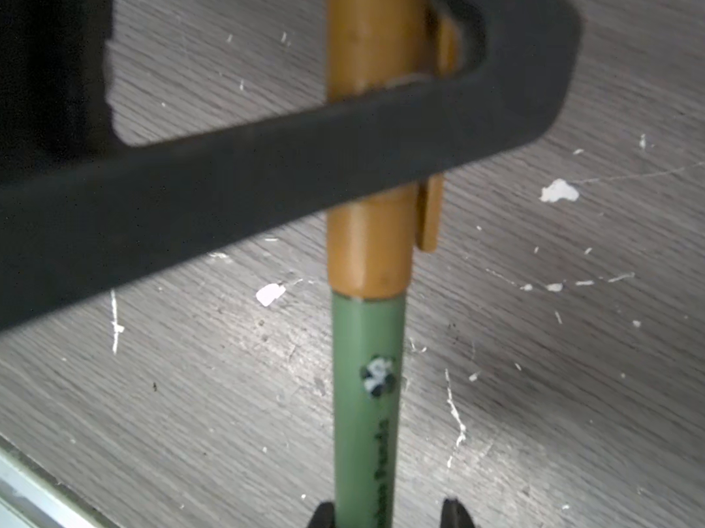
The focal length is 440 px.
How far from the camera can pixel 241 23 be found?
0.164 metres

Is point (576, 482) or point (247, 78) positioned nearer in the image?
point (576, 482)

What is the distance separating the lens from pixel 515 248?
138mm

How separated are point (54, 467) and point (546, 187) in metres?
0.227

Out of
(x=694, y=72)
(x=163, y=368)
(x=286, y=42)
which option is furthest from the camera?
(x=163, y=368)

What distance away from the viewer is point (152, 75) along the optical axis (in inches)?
6.94

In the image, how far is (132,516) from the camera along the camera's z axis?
0.191 m

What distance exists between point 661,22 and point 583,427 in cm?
11.9

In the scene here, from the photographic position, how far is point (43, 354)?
200mm

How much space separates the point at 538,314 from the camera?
5.37 inches

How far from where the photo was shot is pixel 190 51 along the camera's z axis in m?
0.171

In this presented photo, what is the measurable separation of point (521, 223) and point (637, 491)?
8.8 cm

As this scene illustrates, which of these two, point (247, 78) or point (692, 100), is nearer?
point (692, 100)

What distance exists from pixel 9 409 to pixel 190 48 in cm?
16.7

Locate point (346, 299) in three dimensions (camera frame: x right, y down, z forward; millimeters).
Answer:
(-1, 5, 65)

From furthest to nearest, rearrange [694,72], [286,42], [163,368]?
[163,368] > [286,42] > [694,72]

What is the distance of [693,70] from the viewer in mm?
120

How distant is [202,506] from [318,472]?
0.173 ft

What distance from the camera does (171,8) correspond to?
17.2 cm

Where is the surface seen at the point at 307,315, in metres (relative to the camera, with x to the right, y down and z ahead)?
(-0.016, 0.018, 0.161)

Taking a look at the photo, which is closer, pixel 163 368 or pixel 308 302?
pixel 308 302

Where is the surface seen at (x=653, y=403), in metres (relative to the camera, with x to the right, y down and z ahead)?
(0.094, 0.041, 0.127)

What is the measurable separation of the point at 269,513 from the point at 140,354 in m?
0.078
